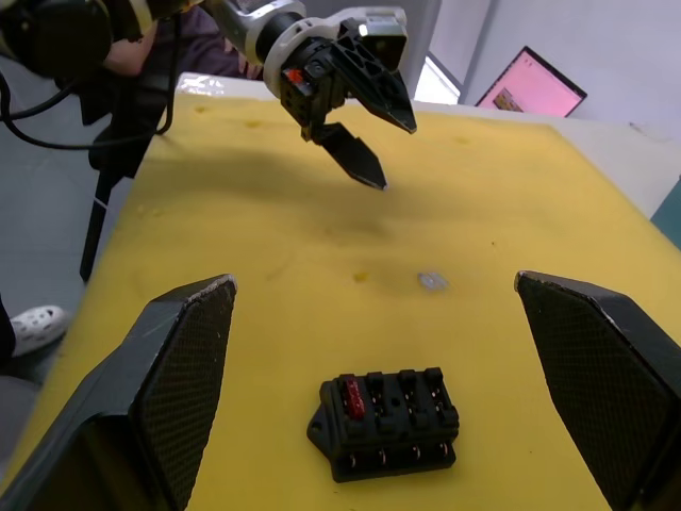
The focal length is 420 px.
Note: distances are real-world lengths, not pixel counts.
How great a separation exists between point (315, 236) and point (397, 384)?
14.6cm

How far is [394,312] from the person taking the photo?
0.284 meters

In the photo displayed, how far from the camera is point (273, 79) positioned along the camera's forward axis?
0.322 m

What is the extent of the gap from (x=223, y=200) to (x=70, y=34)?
14.9 centimetres

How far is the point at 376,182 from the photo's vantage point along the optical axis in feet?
1.155

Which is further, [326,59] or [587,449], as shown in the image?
[326,59]

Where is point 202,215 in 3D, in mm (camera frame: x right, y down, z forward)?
(-110, -29, 324)

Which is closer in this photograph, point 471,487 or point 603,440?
point 603,440

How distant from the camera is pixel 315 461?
0.668 ft

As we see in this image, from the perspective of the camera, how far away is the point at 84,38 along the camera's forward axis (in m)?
0.277

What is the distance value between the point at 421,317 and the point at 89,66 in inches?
11.43

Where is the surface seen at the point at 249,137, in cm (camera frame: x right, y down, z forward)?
(-9.6, -11.6, 42.3)

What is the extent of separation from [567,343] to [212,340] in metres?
0.071

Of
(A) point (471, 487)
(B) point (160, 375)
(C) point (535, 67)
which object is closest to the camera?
(B) point (160, 375)

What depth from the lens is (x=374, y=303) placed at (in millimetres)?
287

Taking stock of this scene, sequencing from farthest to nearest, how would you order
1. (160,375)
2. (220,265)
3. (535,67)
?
(535,67) → (220,265) → (160,375)

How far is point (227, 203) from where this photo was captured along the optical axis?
1.114ft

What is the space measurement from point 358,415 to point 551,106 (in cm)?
100.0

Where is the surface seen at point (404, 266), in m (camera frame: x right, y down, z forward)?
(0.046, 0.011, 0.319)

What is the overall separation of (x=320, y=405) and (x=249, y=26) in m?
0.287

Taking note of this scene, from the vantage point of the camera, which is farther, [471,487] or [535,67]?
[535,67]

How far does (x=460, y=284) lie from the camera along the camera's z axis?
0.314 meters

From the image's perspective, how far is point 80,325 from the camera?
0.238m
